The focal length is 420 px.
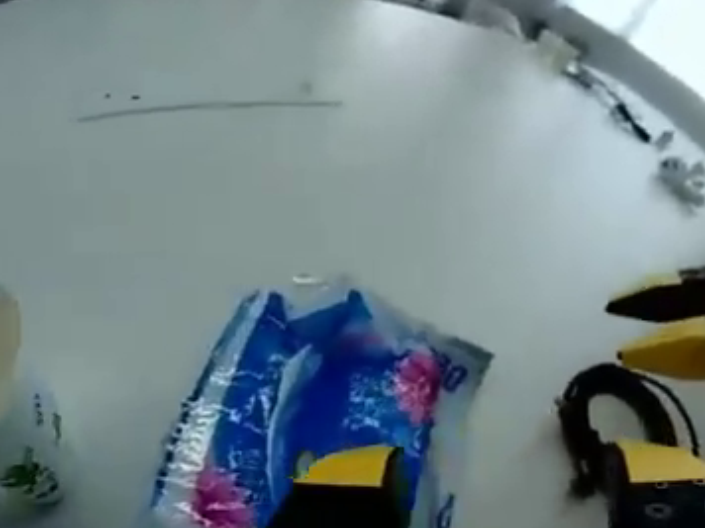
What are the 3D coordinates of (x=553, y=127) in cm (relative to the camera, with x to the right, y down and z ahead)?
(32.6, -23.6, 62.3)

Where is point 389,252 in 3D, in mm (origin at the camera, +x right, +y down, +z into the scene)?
(27, -8, 303)

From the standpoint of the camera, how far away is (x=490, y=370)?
25.0cm

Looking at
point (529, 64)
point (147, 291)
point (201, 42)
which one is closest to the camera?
point (147, 291)

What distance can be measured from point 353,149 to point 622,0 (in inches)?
98.48

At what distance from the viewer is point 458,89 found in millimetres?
598

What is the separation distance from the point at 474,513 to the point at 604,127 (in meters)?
0.86

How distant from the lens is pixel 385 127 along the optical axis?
437 millimetres

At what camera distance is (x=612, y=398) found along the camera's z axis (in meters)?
0.25

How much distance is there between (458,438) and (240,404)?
0.383 ft

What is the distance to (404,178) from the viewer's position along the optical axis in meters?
0.38

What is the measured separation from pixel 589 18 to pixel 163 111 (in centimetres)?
261.8

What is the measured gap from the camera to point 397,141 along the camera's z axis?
16.65 inches

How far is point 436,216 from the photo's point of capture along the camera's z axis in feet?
1.15

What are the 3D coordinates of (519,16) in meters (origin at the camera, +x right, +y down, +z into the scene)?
(0.853, -1.450, 1.985)

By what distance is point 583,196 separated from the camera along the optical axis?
1.524 feet

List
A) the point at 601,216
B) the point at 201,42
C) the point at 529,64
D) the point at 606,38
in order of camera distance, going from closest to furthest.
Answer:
the point at 601,216 → the point at 201,42 → the point at 529,64 → the point at 606,38

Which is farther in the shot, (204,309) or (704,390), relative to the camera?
(704,390)

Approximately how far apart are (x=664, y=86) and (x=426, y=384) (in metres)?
2.41

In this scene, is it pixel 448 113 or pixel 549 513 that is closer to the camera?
pixel 549 513

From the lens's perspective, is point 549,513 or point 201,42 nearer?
point 549,513

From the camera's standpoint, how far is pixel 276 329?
20.8 cm

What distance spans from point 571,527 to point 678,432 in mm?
146
